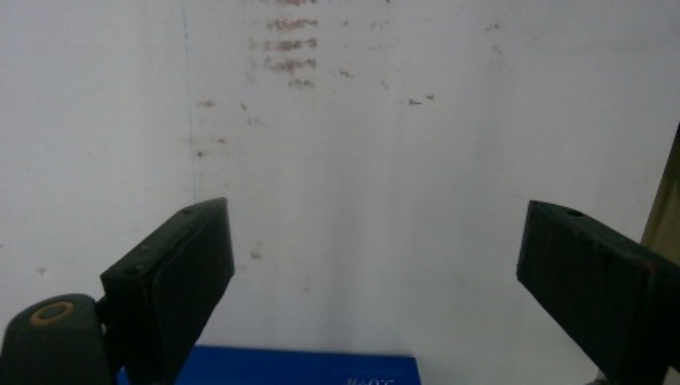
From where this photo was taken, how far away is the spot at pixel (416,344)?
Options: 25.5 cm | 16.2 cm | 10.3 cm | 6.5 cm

25.5 cm

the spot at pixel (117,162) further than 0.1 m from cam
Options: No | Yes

Yes

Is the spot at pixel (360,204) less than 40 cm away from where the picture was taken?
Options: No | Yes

Yes

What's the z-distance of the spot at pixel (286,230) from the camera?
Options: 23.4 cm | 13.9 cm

23.4 cm

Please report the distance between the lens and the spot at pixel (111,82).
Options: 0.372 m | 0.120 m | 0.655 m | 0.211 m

0.211 m

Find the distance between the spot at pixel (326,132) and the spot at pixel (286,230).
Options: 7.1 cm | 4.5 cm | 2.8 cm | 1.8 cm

7.1 cm

